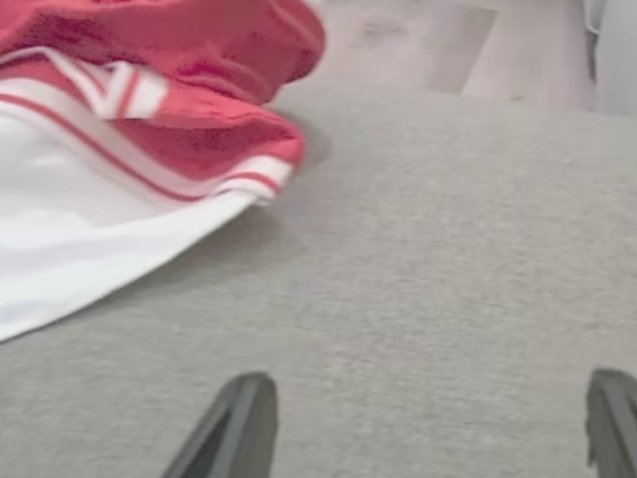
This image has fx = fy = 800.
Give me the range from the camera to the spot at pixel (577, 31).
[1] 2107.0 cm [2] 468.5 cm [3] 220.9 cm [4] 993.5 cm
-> 3
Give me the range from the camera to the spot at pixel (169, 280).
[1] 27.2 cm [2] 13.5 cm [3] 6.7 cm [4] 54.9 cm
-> 1
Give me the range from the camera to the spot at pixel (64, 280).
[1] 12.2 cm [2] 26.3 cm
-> 2
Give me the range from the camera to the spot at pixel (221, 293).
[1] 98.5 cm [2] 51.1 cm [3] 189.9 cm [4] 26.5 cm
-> 4
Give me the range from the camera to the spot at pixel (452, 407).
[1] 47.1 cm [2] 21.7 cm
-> 2
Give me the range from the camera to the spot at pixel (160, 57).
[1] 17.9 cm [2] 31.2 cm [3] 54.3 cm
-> 2
